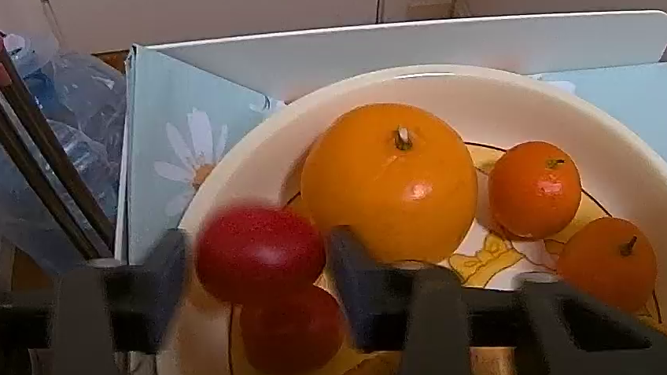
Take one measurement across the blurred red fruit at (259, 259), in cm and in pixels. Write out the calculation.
Actual size: about 3.1 cm
Endpoints: (251, 203), (265, 300)
Size in pixels = sqrt((265 - 251)^2 + (300 - 203)^2) = 98 px
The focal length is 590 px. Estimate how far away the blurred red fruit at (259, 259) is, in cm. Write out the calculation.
Depth = focal length * actual size / size in pixels = 590 * 3.1 / 98 = 18.7 cm
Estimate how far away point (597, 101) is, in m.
0.255
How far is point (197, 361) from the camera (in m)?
0.168
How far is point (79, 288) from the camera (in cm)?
9.4
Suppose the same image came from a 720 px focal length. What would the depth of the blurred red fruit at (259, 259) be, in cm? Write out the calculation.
Depth = focal length * actual size / size in pixels = 720 * 3.1 / 98 = 22.8 cm
